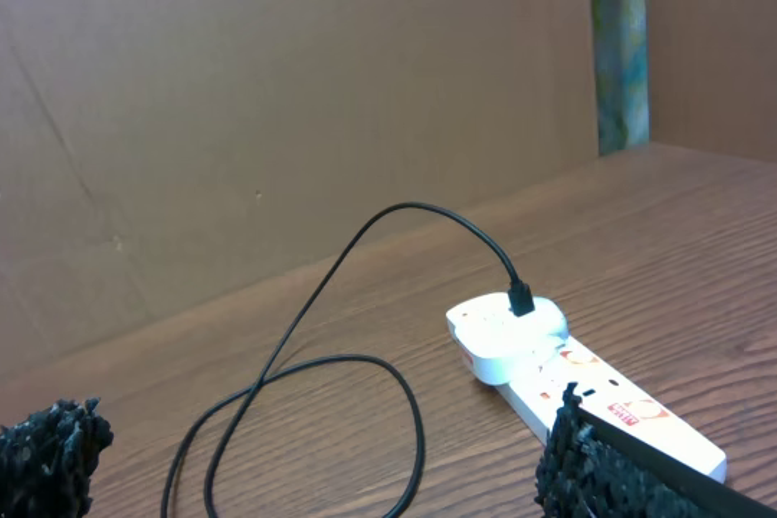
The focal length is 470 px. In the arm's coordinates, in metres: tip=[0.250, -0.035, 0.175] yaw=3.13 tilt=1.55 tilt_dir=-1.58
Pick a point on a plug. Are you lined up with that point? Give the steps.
Plug: at (520, 301)
Where the gripper would land if lowered vertically: below the image
Error right in the image ≈ 0.095 m
Error up in the image ≈ 0.193 m
Image right, in the arm's axes = (cos(yaw), sin(yaw)) = (cos(3.13), sin(3.13)) = (-1.000, 0.012)
Image up, in the arm's axes = (-sin(yaw), cos(yaw)) = (-0.012, -1.000)
Move = error right × image right + error up × image up = 0.095 × (-1.000, 0.012) + 0.193 × (-0.012, -1.000) = (-0.097, -0.192) m
Goal = tip + move = (0.250, -0.035) + (-0.097, -0.192) = (0.153, -0.227) m
Length of the move = √((-0.097)² + (-0.192)²) = 0.215 m
Lined up (within 0.02 m)? 0.215 ≥ 0.02, so no
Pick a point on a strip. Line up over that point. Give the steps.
Strip: at (589, 389)
Where the gripper would land if lowered vertically: below the image
Error right in the image ≈ 0.114 m
Error up in the image ≈ 0.149 m
Image right, in the arm's axes = (cos(yaw), sin(yaw)) = (cos(3.13), sin(3.13)) = (-1.000, 0.012)
Image up, in the arm's axes = (-sin(yaw), cos(yaw)) = (-0.012, -1.000)
Move = error right × image right + error up × image up = 0.114 × (-1.000, 0.012) + 0.149 × (-0.012, -1.000) = (-0.116, -0.148) m
Goal = tip + move = (0.250, -0.035) + (-0.116, -0.148) = (0.134, -0.183) m
Length of the move = √((-0.116)² + (-0.148)²) = 0.188 m
Lined up already (within 0.02 m)? 0.188 ≥ 0.02, so no
